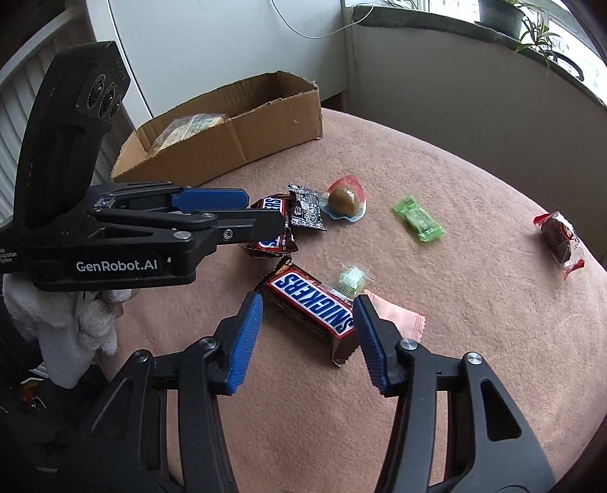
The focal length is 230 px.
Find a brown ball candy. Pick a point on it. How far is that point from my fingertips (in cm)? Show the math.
Where the fingertips would meet: at (307, 304), depth ≈ 12.9 cm
Brown ball candy: at (344, 202), depth ≈ 18.5 cm
Ahead = object depth - fingertip depth = 18.5 - 12.9 = 5.6 cm
Right of the fingertips ≈ 3.1 cm
Down from the fingertips ≈ -6.6 cm
Total distance = √(ahead² + right² + down²) = √(5.6² + 3.1² + (-6.6)²) = 9.2 cm
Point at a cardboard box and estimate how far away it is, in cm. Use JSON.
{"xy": [272, 112], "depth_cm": 21.4}
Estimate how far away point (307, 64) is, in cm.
52.1
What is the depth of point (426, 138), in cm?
62.1
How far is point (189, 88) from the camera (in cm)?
35.0
